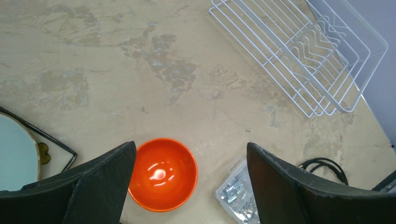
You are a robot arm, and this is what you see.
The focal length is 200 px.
<question>distance left right from fingers to the orange bowl located at [162, 174], in millimeters? Roughly is fine.</question>
<answer>left by 57</answer>
